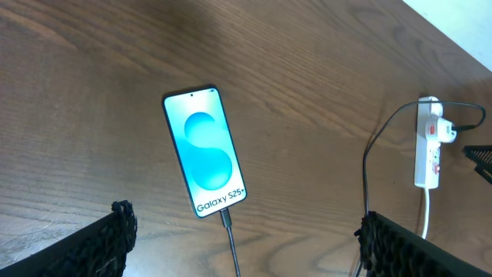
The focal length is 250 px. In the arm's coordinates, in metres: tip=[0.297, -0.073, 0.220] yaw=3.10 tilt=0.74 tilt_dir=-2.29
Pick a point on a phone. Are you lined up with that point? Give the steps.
Phone: pixel (192, 106)
Going straight down, the gripper lands at: (151, 183)
Gap right in the picture ≈ 0.043 m
Gap up in the picture ≈ 0.094 m
Picture right, in the arm's axes = (cos(yaw), sin(yaw)) = (cos(3.10), sin(3.10)) = (-0.999, 0.042)
Picture up, in the arm's axes = (-sin(yaw), cos(yaw)) = (-0.042, -0.999)
Move = gap right * picture right + gap up * picture up = 0.043 * (-0.999, 0.042) + 0.094 * (-0.042, -0.999) = (-0.047, -0.092) m
Goal = tip + move = (0.297, -0.073) + (-0.047, -0.092) = (0.250, -0.165) m
Distance to move = sqrt((-0.047)^2 + (-0.092)^2) = 0.103 m
Lined up (within 0.02 m)? 0.103 >= 0.02, so no
